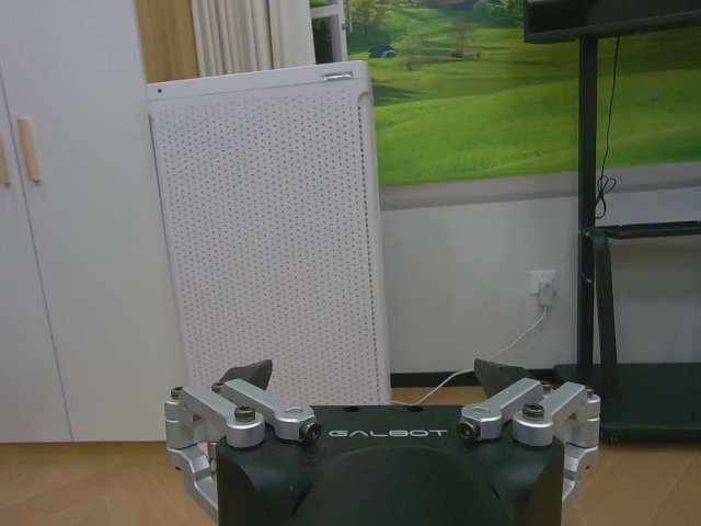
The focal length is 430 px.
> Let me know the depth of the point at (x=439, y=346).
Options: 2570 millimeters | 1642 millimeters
1642 millimeters
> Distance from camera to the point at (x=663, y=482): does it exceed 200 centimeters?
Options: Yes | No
No
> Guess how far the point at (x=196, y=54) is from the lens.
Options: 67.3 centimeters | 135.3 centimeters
135.3 centimeters
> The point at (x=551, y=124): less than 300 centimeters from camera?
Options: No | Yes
Yes
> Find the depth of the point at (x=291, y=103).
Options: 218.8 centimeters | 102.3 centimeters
102.3 centimeters
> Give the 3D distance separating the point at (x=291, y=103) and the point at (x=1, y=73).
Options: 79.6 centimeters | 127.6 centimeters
79.6 centimeters
